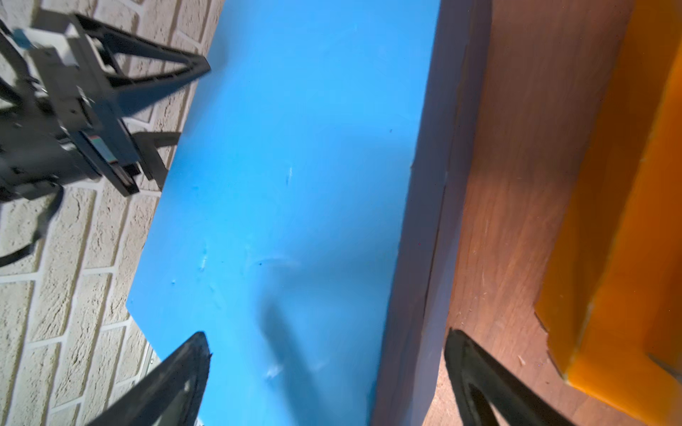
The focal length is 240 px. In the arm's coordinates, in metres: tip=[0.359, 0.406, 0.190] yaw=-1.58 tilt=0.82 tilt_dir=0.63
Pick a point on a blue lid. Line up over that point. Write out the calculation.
Blue lid: at (295, 147)
Spot straight below the gripper: (333, 346)
Offset right in the image ≈ -0.020 m
Offset up in the image ≈ 0.081 m
Image right, in the arm's axes = (cos(yaw), sin(yaw)) = (cos(-1.58), sin(-1.58)) = (-0.009, -1.000)
Image up, in the arm's axes = (-sin(yaw), cos(yaw)) = (1.000, -0.009)
Move = offset right · image right + offset up · image up = -0.020 · (-0.009, -1.000) + 0.081 · (1.000, -0.009) = (0.081, 0.019) m
New position = tip + move = (0.359, 0.406) + (0.081, 0.019) = (0.440, 0.425) m
Distance to move = √(0.081² + 0.019²) = 0.083 m
Lined up to begin with (within 0.02 m)? 0.083 ≥ 0.02, so no
